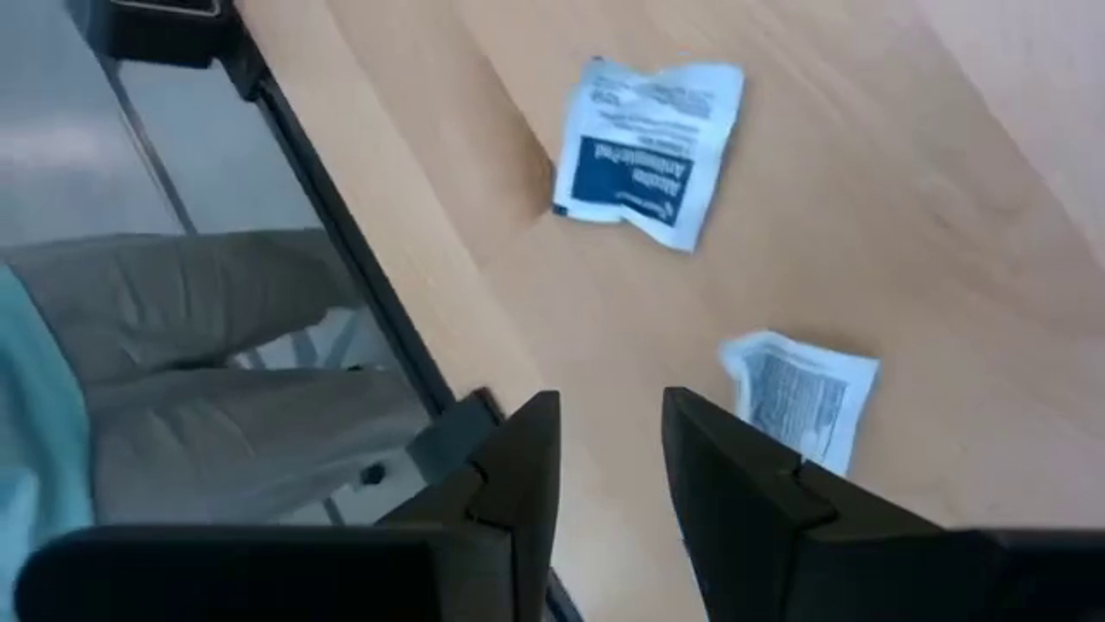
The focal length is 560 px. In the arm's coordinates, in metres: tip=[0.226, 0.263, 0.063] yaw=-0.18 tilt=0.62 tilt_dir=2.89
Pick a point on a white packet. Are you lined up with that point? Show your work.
White packet: at (650, 121)
Going straight down, the gripper lands at: (722, 322)
Gap right in the image ≈ -0.024 m
Gap up in the image ≈ 0.055 m
Image right, in the arm's axes = (cos(yaw), sin(yaw)) = (cos(-0.18), sin(-0.18)) = (0.984, -0.179)
Image up, in the arm's axes = (-sin(yaw), cos(yaw)) = (0.179, 0.984)
Move = gap right × image right + gap up × image up = -0.024 × (0.984, -0.179) + 0.055 × (0.179, 0.984) = (-0.014, 0.058) m
New position = tip + move = (0.226, 0.263) + (-0.014, 0.058) = (0.212, 0.321) m
Distance to move = √((-0.014)² + 0.058²) = 0.060 m
Lined up (within 0.02 m)? 0.060 ≥ 0.02, so no
